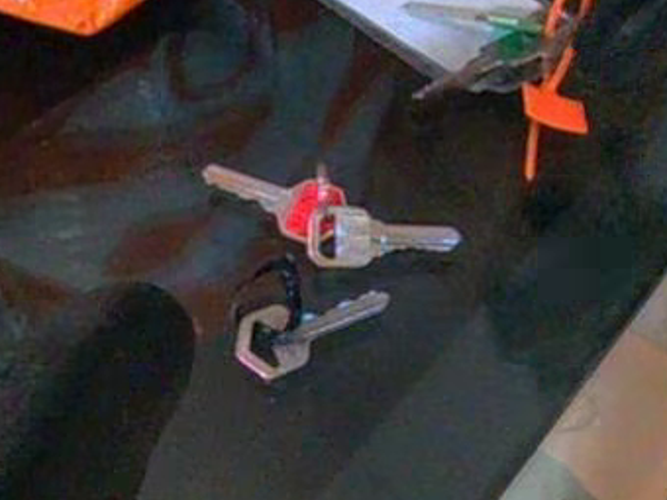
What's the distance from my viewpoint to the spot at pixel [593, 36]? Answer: Roughly 23.0 centimetres
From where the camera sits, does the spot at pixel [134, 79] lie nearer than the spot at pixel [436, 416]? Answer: No
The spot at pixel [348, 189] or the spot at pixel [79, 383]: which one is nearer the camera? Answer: The spot at pixel [79, 383]
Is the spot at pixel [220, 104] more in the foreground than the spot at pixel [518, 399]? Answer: No
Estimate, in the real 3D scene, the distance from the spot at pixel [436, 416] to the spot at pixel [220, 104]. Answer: Roughly 13.3 centimetres
